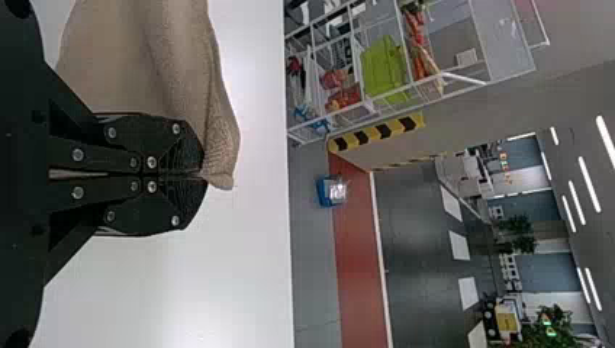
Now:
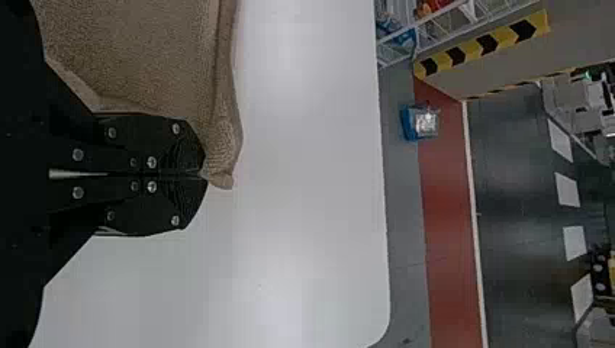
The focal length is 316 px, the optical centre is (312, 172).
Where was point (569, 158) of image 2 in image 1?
[459, 218]
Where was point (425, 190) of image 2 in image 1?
[339, 251]
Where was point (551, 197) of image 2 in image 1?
[447, 252]
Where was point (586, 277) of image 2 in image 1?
[480, 324]
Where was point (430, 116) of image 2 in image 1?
[341, 186]
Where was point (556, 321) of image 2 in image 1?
out of view
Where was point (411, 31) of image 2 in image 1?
[323, 120]
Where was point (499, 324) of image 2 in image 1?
out of view
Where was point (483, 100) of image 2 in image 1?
[388, 171]
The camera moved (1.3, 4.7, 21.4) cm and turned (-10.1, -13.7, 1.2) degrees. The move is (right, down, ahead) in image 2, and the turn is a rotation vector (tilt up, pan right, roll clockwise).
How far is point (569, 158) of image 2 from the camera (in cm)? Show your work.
In image 1: (459, 218)
Lens distortion: small
Without the rotation = (459, 218) rotated by (10.1, 13.7, -1.2) degrees = (563, 160)
Disparity in x = 563 − 569 = -6 px, too small to triangulate
Depth by eye ≈ 633.0 cm
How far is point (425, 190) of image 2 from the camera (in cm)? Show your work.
In image 1: (339, 251)
Lens distortion: small
Without the rotation = (339, 251) rotated by (10.1, 13.7, -1.2) degrees = (418, 195)
Disparity in x = 418 − 425 = -7 px, too small to triangulate
Depth by eye ≈ 222.0 cm
